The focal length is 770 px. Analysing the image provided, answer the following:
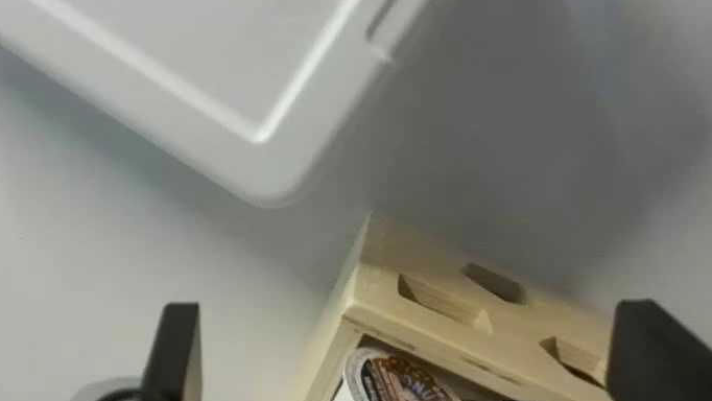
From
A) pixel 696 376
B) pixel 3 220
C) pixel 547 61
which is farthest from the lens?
pixel 3 220

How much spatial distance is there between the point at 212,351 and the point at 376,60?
234 millimetres

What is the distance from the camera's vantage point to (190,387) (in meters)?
0.13

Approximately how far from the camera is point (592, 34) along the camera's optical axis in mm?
383

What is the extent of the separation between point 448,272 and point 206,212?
0.454 feet

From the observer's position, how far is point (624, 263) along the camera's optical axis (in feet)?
1.34

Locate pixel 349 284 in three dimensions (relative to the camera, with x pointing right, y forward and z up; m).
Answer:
(-0.003, 0.294, -0.032)

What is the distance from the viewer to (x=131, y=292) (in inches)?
16.86

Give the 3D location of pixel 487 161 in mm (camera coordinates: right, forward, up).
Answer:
(65, 400, 20)

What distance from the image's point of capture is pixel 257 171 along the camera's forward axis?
27.6 centimetres

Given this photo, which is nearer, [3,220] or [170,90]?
[170,90]

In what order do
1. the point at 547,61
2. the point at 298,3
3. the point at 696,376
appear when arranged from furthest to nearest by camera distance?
the point at 547,61 → the point at 298,3 → the point at 696,376

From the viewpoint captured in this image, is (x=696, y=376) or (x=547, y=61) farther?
(x=547, y=61)

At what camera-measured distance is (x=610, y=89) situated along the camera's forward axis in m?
0.39

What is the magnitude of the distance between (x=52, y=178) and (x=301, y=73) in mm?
211

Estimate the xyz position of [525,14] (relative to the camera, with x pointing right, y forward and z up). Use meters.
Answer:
(0.080, 0.382, 0.089)

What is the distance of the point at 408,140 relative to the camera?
1.314 feet

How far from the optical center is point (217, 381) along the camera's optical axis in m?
0.44

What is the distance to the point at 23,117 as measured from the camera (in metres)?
0.41

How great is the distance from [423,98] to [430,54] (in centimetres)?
2.2

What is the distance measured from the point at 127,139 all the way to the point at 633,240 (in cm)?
26.8

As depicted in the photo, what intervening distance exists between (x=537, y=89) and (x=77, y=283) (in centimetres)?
27.1

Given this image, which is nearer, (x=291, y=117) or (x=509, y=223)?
(x=291, y=117)
